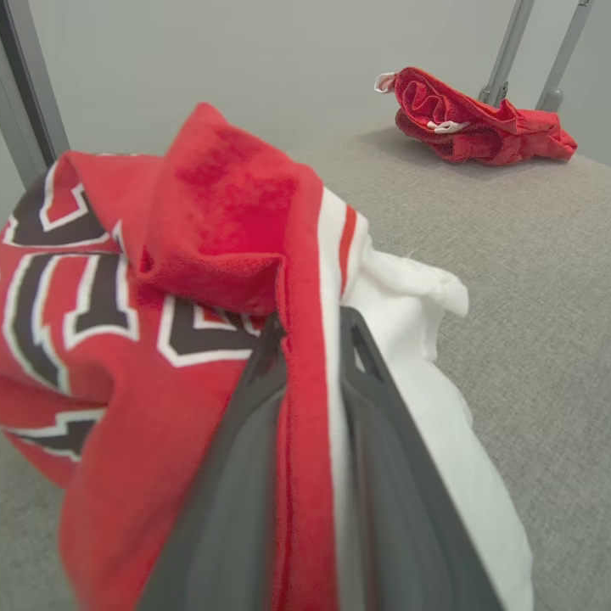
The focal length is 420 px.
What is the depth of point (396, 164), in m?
0.350
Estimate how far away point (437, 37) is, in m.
0.824
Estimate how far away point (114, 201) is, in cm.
11.5
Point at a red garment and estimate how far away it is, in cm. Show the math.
Pixel: (498, 137)
Opposite edges: (461, 161), (480, 102)
Size in pixels = sqrt((480 - 461)^2 + (161 - 102)^2) = 62 px
Actual size: about 4.9 cm
Distance = focal length * actual size / size in pixels = 420 * 4.9 / 62 = 33.2 cm
